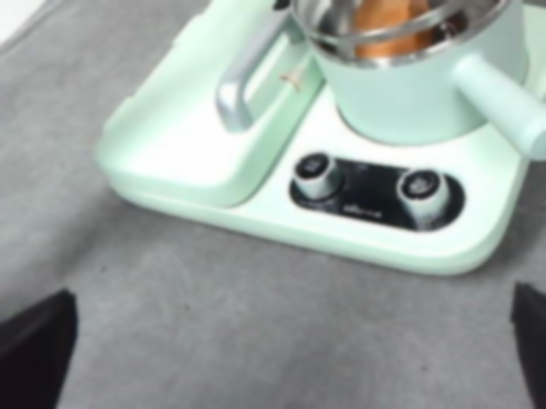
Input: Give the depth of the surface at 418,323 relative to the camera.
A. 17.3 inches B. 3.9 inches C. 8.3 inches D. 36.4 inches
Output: A. 17.3 inches
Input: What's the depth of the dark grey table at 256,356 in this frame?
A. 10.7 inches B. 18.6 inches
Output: B. 18.6 inches
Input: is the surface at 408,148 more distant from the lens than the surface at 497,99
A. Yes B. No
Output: A. Yes
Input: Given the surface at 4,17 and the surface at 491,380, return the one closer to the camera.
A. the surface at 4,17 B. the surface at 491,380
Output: B. the surface at 491,380
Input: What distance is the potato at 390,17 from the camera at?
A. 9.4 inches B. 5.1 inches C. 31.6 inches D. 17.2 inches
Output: D. 17.2 inches
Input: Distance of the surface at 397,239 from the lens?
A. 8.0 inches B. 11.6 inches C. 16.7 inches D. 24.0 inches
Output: C. 16.7 inches
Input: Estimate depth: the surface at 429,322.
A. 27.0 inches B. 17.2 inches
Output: B. 17.2 inches
